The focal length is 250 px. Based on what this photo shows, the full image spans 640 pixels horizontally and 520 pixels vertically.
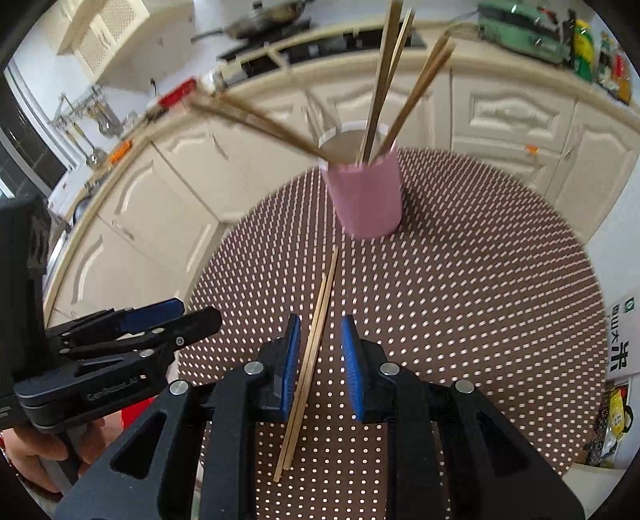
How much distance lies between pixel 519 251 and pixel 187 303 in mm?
1383

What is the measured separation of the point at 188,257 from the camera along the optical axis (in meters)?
1.187

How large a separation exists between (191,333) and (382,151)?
200 mm

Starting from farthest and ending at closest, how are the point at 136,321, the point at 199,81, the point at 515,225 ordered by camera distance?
1. the point at 199,81
2. the point at 515,225
3. the point at 136,321

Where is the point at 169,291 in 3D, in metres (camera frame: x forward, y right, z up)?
(1.080, -0.761, -0.153)

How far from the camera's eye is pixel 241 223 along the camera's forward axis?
14.68 inches

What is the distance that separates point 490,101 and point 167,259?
141.6 cm

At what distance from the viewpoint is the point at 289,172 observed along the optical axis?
0.905 meters

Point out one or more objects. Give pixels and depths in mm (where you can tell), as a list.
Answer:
- printed box (619, 340)
- wok (276, 14)
- pink cup (366, 196): 227 mm
- green appliance (520, 28)
- round brown dotted table (480, 280): 219 mm

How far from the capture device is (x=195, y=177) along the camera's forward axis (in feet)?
3.428

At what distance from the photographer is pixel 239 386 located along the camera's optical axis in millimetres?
68

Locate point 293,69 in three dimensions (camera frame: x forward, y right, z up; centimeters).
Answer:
(53.8, -7.2, 53.9)

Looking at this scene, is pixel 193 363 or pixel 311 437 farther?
pixel 193 363

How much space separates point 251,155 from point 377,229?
76.6 cm

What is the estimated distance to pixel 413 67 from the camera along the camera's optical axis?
0.428 m

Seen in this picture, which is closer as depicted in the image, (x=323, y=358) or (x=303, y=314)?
(x=323, y=358)

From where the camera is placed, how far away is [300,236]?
0.321 metres

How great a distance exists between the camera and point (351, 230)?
0.286 m
